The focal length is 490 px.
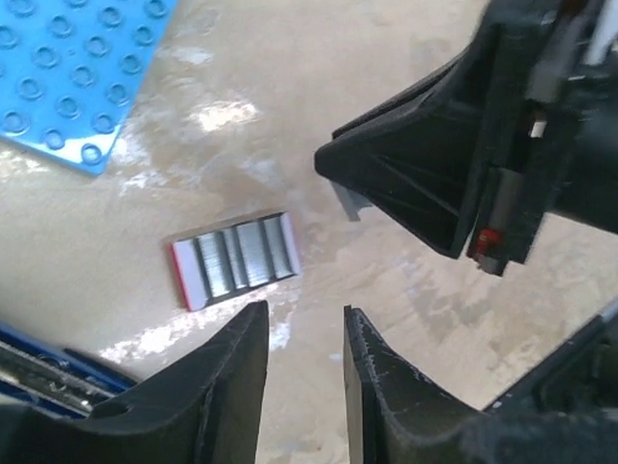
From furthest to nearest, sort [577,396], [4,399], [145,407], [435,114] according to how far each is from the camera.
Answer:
[577,396], [4,399], [435,114], [145,407]

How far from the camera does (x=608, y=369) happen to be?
0.438 m

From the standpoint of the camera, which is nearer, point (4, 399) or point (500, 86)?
point (500, 86)

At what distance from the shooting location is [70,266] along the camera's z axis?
0.240 metres

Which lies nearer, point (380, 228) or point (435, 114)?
point (435, 114)

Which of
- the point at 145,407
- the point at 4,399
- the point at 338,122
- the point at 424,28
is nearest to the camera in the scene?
the point at 145,407

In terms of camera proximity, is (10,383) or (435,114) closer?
(435,114)

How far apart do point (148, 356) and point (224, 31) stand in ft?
0.607

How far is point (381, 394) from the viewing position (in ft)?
0.265

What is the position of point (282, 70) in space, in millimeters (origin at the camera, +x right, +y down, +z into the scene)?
(-16, -99, 300)

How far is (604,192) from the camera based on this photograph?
142 mm

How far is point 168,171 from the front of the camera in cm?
26.5

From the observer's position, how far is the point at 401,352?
34.8 centimetres

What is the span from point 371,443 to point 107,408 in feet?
0.132

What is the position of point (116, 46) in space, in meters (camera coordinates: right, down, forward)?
(-0.091, -0.088, 0.233)

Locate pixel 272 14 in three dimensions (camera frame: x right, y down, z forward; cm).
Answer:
(-2.2, -13.2, 29.7)

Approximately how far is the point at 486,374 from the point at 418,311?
98mm

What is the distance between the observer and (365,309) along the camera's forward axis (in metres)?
0.331

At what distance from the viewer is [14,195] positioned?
22.9 cm

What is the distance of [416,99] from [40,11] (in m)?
0.169

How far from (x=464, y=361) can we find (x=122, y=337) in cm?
25.9

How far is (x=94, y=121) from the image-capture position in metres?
0.227

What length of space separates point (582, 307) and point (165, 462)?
507 millimetres
